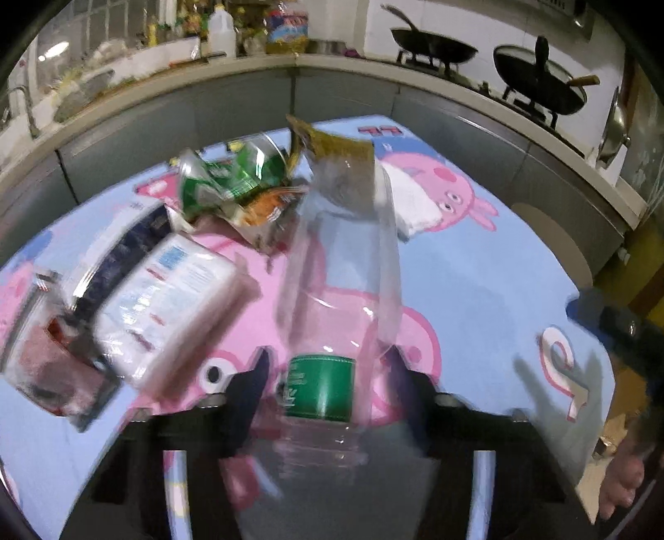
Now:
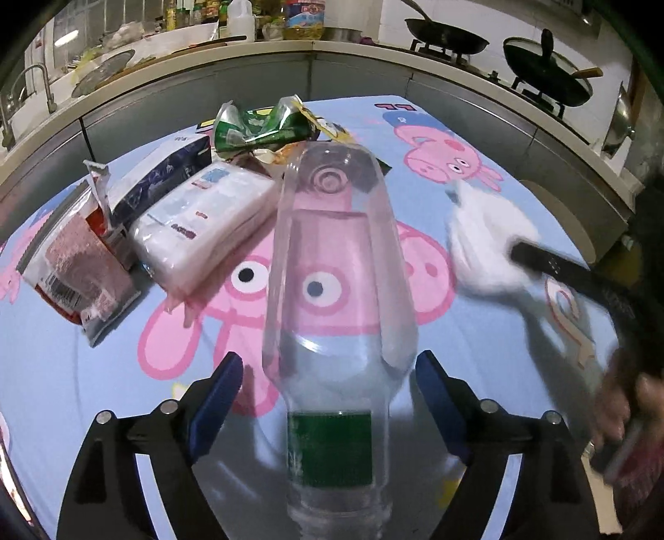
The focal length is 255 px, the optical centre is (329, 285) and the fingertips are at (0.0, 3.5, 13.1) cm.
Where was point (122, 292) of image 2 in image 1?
[98, 388]
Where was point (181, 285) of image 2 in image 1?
[149, 391]
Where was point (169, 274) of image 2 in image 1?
[136, 384]
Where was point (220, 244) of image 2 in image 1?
[182, 350]
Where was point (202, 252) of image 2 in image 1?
[164, 363]
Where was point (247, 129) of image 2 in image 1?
[214, 182]
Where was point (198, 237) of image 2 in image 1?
[158, 351]
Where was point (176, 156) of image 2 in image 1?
[131, 234]
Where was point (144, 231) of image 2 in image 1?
[105, 336]
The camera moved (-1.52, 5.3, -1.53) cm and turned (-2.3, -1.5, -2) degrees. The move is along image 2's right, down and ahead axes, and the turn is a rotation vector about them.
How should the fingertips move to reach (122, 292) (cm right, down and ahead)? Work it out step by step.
In image 1: (98, 388)
Lens distortion: too large to triangulate
Estimated depth ~ 12.5 cm
Right of the camera ~ -13.4 cm
Down from the camera ~ 0.4 cm
From the fingertips = (right, down, depth) - fingertips = (-13.4, 0.4, 12.5) - (0.0, 3.5, 13.1) = (-13.4, -3.1, -0.6) cm
Between the fingers? no
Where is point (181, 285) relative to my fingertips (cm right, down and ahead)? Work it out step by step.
In image 1: (149, 391)
Lens distortion: too large to triangulate
Estimated depth ~ 12.7 cm
Right of the camera ~ -8.4 cm
Down from the camera ~ 0.0 cm
From the fingertips = (right, down, depth) - fingertips = (-8.4, 0.0, 12.7) - (0.0, 3.5, 13.1) = (-8.4, -3.5, -0.4) cm
Between the fingers? no
